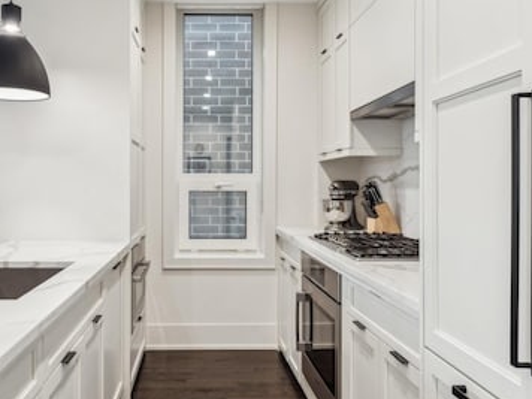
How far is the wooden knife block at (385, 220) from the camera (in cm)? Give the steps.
Opposite edges: (366, 219), (398, 219)
Physical size ≈ 19.6 cm
Apparent size = 398 - 366 = 32 px
Focal length ≈ 480 px
Distance from the camera = focal length × physical size / apparent size = 480 × 19.6 / 32 = 294.0 cm
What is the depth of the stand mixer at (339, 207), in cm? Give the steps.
Opposite edges: (340, 179), (340, 229)
Physical size ≈ 34.1 cm
Apparent size = 229 - 179 = 50 px
Distance from the camera = focal length × physical size / apparent size = 480 × 34.1 / 50 = 327.4 cm
